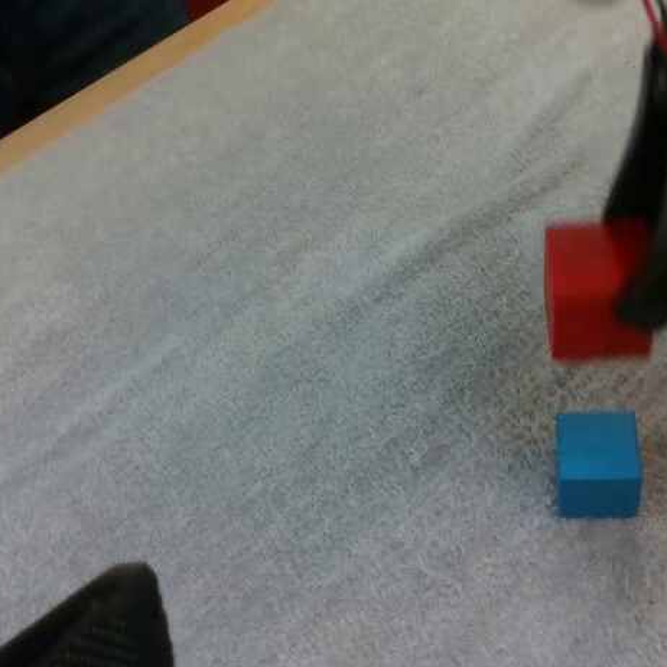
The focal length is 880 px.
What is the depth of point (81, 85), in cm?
83.0
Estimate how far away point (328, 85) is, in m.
0.653
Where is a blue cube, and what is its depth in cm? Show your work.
Position in the image: (598, 464)
Endpoints: (599, 413), (599, 517)
Apparent size = 517 - 413 = 104 px
Real size ≈ 4.9 cm
Depth = focal length · real size / apparent size = 880 · 4.9 / 104 = 41.5 cm
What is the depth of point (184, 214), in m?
0.597
